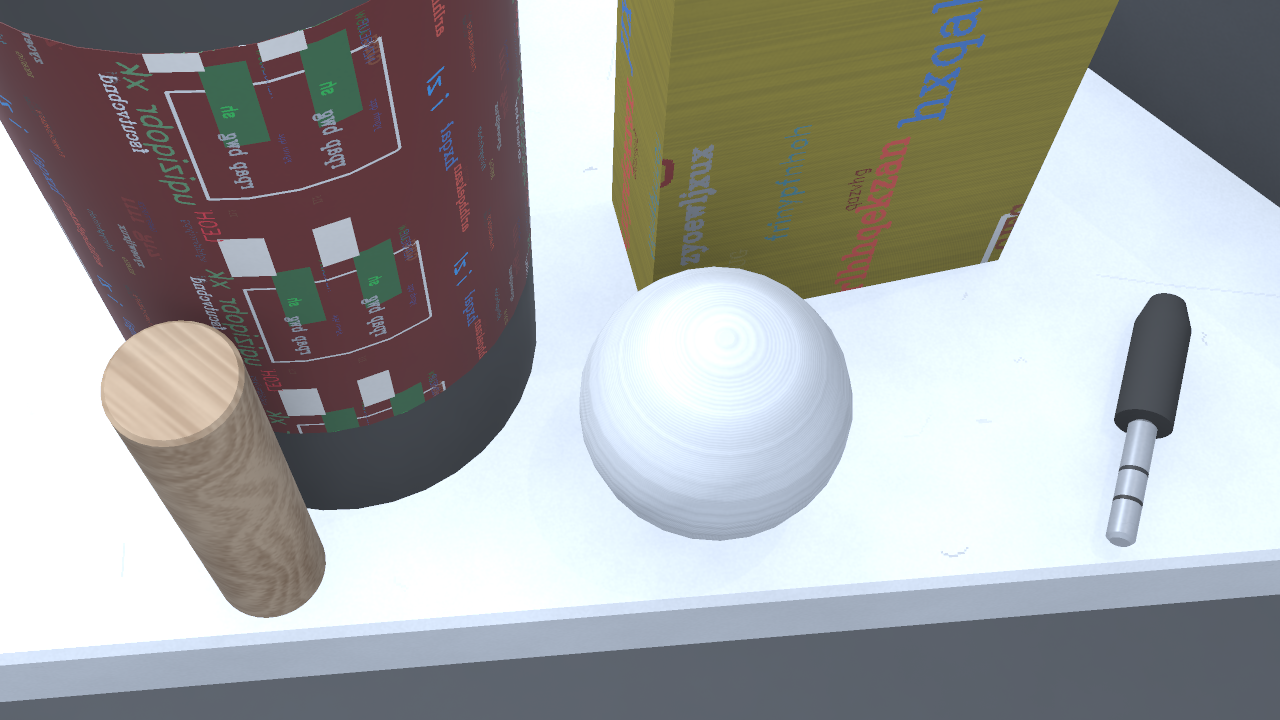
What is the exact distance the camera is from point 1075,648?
1198 millimetres

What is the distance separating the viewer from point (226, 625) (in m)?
0.316

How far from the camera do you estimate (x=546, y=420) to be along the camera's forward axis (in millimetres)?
341

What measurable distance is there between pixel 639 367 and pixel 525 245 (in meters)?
0.036

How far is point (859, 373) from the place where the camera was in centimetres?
34.9

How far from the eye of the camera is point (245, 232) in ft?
0.753

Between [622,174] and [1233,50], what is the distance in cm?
14.8

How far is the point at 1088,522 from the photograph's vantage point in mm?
333

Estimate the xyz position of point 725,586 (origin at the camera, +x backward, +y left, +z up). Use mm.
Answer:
(-324, -18, -49)

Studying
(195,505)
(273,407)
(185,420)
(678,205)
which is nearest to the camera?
(185,420)

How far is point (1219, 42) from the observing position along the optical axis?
1.167 feet

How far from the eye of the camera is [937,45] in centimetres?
28.0

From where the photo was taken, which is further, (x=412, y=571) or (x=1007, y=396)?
(x=1007, y=396)

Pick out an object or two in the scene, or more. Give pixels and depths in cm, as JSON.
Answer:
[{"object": "cylinder", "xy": [215, 463], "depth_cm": 24.9}]

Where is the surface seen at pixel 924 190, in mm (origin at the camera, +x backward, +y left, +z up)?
(-326, -62, 37)

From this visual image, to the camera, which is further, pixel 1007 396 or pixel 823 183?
pixel 1007 396

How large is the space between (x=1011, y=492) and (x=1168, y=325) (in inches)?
2.11

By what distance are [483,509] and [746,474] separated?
0.070 meters
